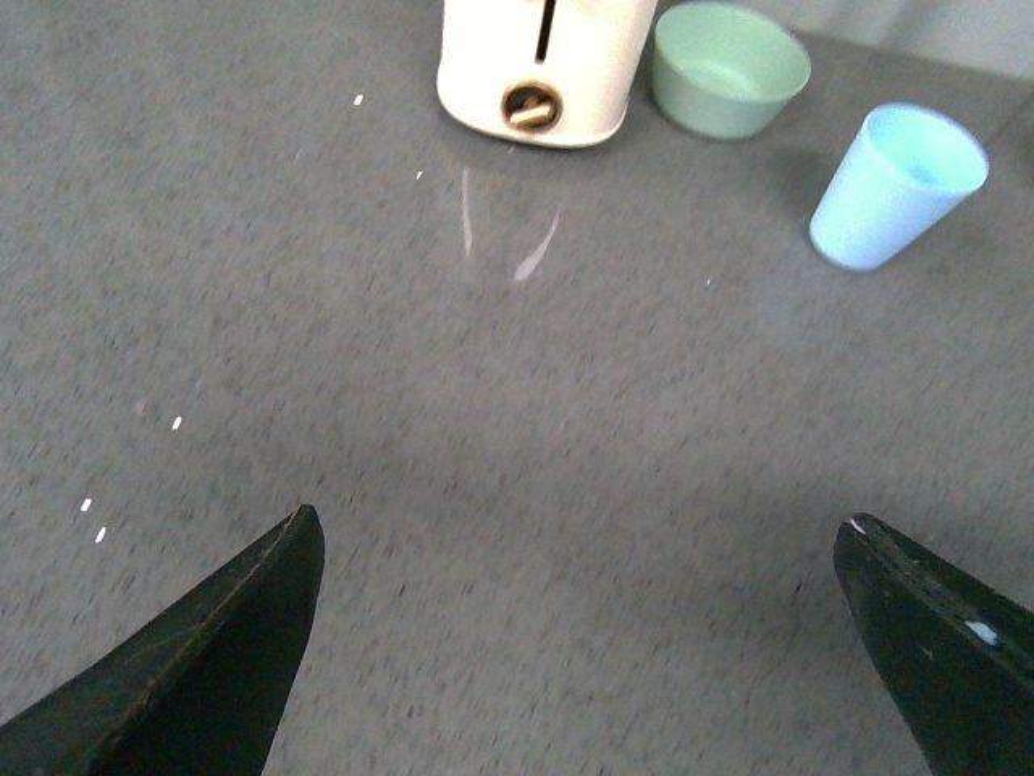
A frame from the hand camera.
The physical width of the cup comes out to 7.0 centimeters.
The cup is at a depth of 37.1 centimeters.
